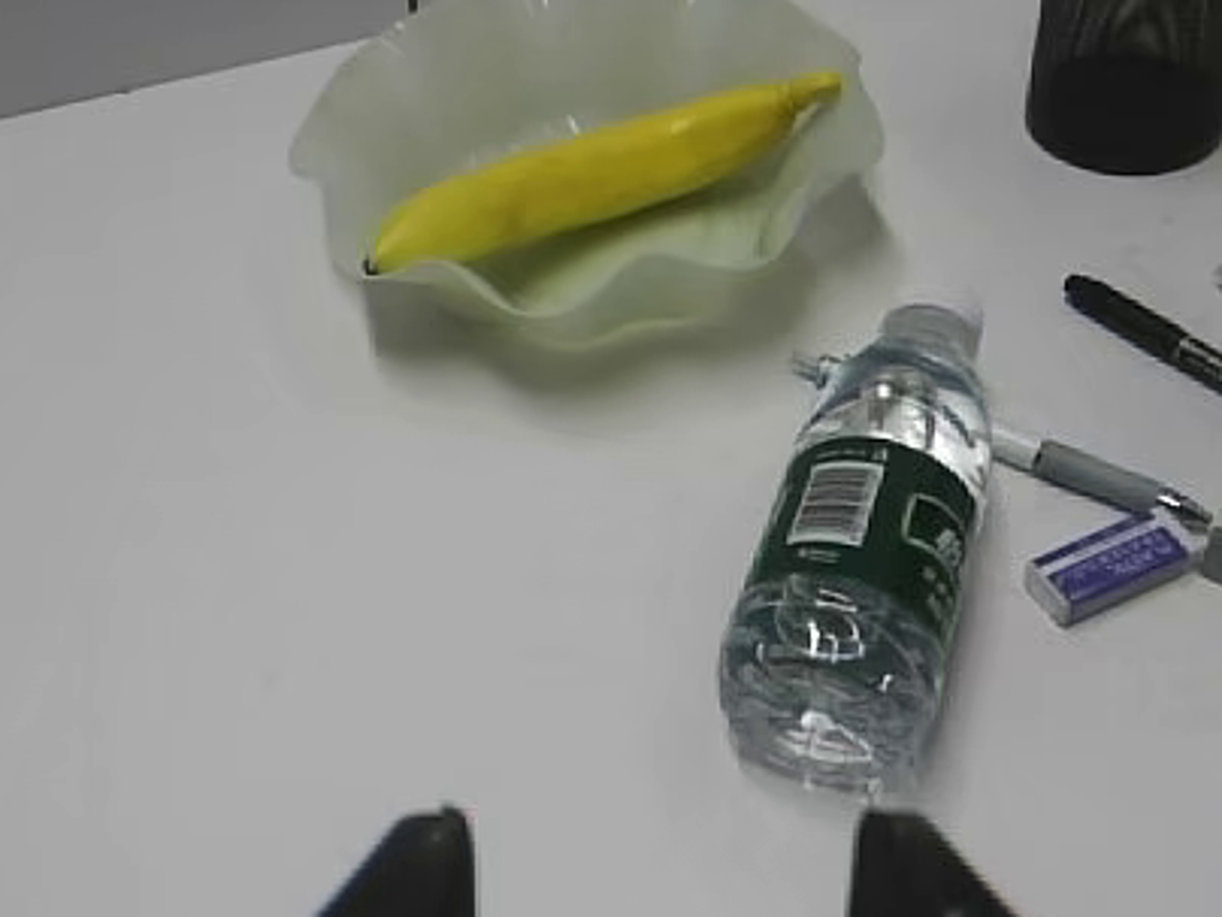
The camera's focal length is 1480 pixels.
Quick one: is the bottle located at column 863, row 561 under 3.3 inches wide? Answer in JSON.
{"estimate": true}
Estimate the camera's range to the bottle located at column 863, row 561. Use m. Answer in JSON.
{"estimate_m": 0.386}
